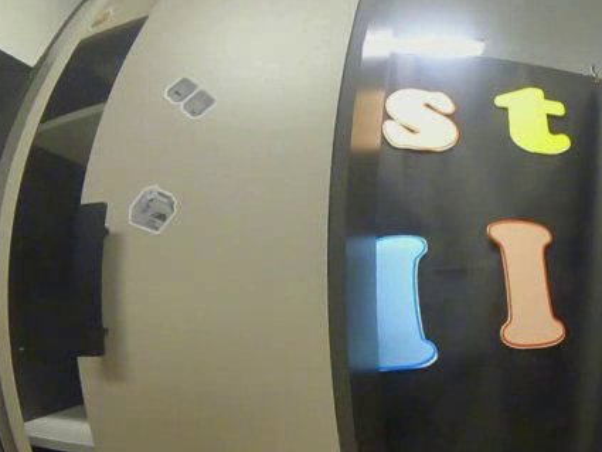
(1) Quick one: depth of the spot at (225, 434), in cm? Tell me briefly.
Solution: The camera is separated from the spot at (225, 434) by 38.5 centimeters.
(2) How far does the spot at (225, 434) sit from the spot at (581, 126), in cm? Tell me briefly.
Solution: The estimated distance from the spot at (225, 434) to the spot at (581, 126) is 121.4 centimeters.
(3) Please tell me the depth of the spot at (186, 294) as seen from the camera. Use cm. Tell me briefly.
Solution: The depth of the spot at (186, 294) is 42.2 centimeters.
